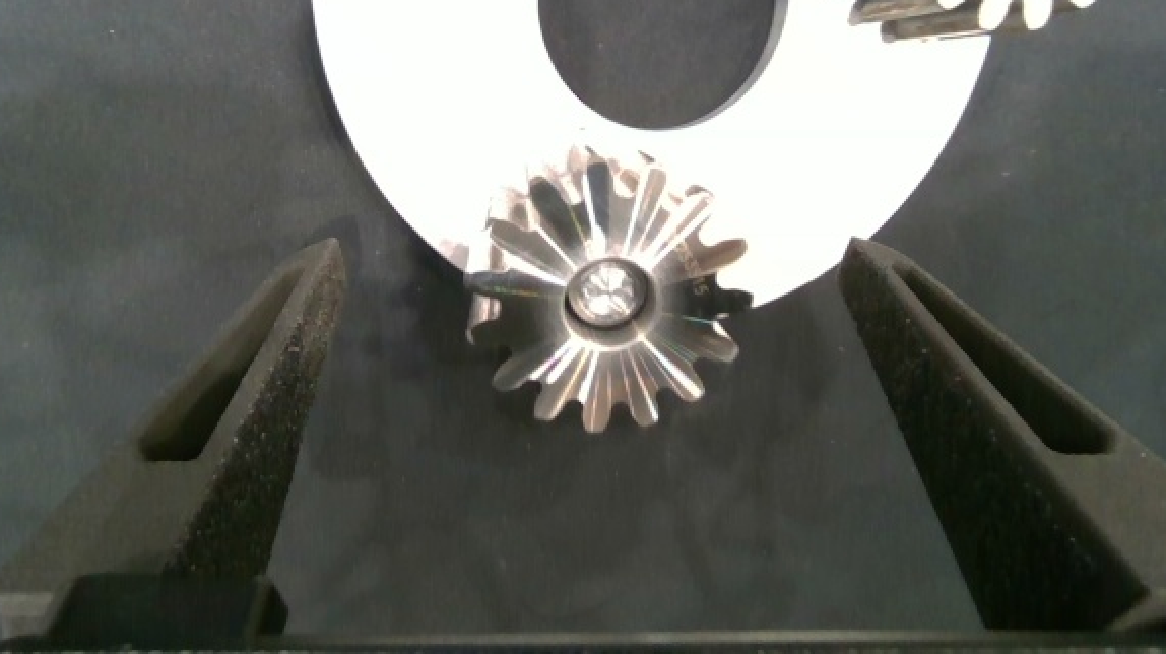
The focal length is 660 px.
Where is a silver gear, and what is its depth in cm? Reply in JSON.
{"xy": [600, 299], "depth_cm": 11.1}
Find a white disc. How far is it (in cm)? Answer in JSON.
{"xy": [813, 155], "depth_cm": 14.2}
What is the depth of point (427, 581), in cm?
17.8
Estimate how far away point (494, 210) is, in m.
0.116
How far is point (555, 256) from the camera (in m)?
0.110
